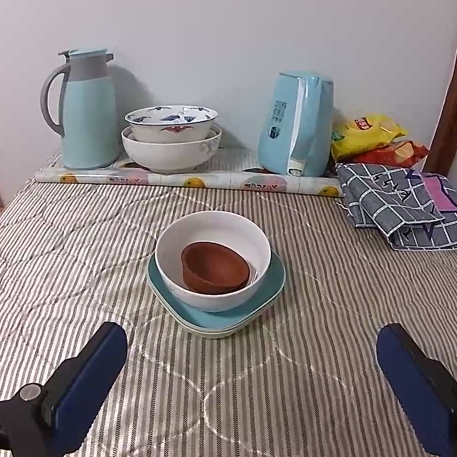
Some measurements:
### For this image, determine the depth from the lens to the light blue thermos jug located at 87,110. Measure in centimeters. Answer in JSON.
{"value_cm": 49.5}

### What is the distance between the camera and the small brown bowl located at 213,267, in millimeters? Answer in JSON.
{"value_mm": 331}

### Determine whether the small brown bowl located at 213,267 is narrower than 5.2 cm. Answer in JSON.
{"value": false}

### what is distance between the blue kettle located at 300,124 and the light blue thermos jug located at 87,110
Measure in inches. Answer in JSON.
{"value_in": 15.4}

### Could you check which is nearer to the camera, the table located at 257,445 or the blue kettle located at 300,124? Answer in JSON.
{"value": "table"}

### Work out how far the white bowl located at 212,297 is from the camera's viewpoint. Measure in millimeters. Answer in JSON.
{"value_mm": 285}

